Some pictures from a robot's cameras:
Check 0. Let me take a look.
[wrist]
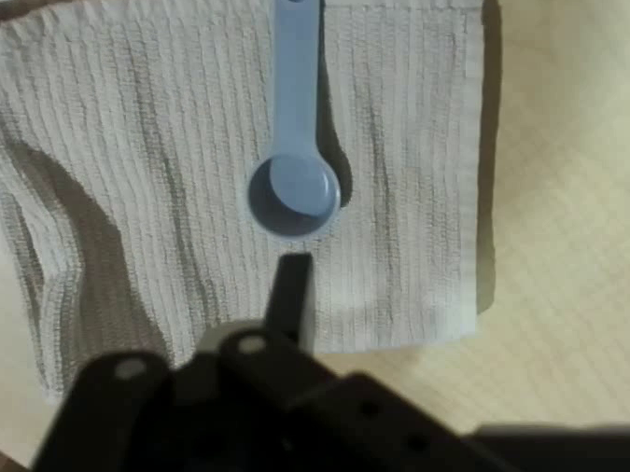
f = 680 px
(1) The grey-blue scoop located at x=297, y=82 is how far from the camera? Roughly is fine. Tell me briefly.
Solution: Looks like 28 centimeters.
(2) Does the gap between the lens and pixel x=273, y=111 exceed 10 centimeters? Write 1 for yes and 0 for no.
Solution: 1
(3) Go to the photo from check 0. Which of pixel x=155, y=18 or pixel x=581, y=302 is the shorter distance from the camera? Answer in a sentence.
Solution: I'd say pixel x=155, y=18.
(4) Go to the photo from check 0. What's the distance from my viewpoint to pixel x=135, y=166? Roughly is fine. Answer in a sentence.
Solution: The camera is 31 centimeters from pixel x=135, y=166.
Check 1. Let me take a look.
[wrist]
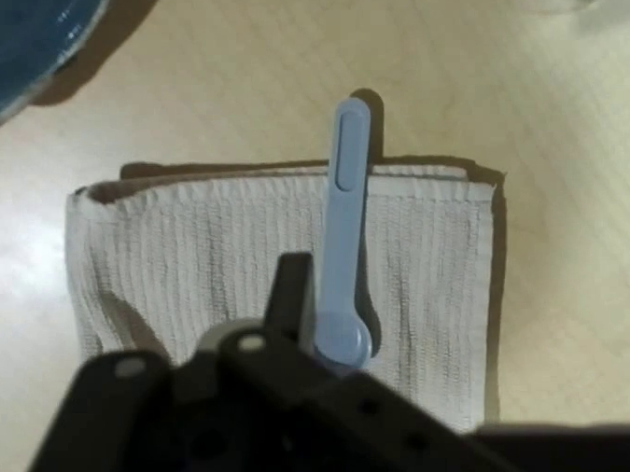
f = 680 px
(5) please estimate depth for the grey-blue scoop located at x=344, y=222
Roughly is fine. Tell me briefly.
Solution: 35 centimeters.
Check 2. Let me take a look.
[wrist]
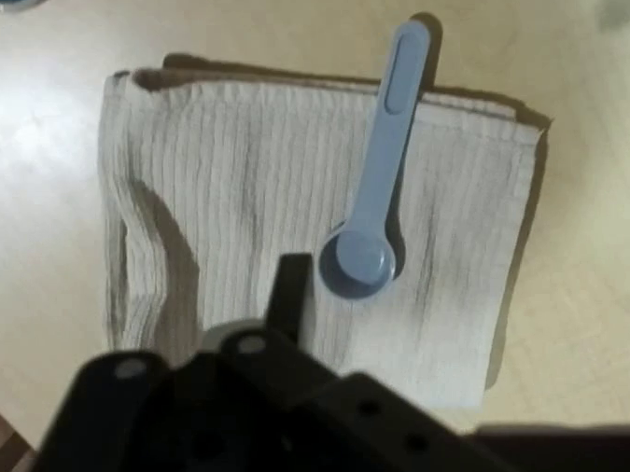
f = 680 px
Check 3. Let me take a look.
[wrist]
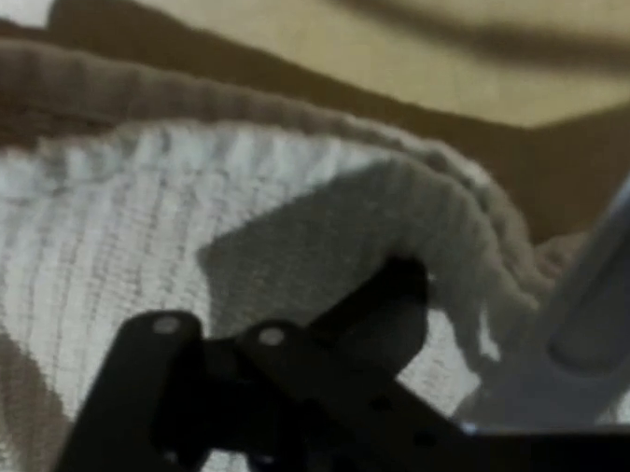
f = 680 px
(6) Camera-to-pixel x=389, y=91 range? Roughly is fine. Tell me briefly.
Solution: Maybe 13 centimeters.
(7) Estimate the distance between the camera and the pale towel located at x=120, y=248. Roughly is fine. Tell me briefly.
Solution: 14 centimeters, roughly.
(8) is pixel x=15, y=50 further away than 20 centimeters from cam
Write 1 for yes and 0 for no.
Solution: 0
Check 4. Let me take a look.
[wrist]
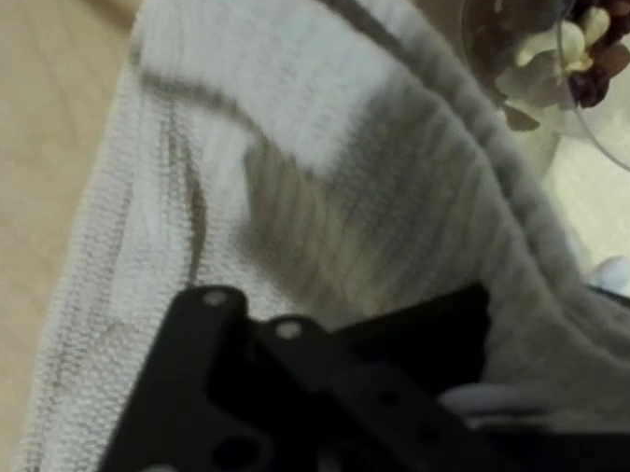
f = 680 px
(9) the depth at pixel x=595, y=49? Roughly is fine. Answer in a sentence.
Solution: Pixel x=595, y=49 sits about 22 centimeters away.
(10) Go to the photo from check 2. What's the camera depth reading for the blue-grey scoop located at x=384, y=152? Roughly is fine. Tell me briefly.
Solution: Close to 34 centimeters.
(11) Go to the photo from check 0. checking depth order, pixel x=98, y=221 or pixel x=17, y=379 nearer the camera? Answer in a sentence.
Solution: That's pixel x=98, y=221.
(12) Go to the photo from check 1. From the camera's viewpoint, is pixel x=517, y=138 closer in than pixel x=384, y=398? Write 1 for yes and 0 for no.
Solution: 0
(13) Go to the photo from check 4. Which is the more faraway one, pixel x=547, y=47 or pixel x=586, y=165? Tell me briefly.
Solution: Pixel x=586, y=165, I'd say.
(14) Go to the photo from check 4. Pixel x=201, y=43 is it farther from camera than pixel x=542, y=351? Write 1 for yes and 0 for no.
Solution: 1
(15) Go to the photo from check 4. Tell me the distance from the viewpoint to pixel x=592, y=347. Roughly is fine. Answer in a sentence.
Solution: The depth is 11 centimeters.
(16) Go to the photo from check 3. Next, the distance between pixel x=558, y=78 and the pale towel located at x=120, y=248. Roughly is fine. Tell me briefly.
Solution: approx 9 centimeters
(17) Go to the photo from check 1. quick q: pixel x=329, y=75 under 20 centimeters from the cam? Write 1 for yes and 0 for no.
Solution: 0
